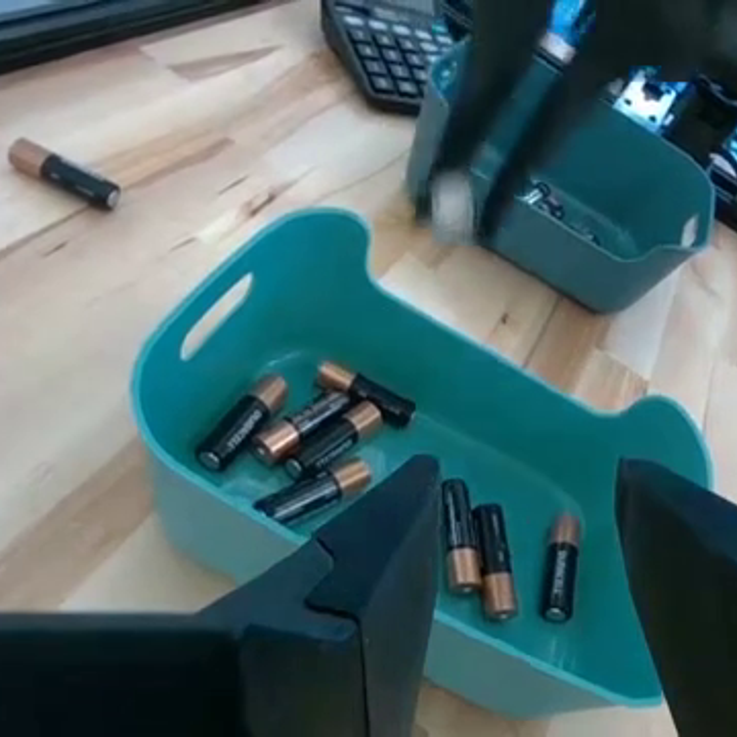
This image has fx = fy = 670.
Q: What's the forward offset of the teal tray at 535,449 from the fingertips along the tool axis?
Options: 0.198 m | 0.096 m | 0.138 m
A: 0.198 m
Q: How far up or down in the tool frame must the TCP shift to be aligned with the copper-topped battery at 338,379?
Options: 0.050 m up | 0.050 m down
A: 0.050 m down
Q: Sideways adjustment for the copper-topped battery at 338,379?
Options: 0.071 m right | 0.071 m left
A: 0.071 m left
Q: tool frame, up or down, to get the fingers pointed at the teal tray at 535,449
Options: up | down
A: down
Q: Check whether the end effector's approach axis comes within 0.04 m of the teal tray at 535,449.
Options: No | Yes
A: No
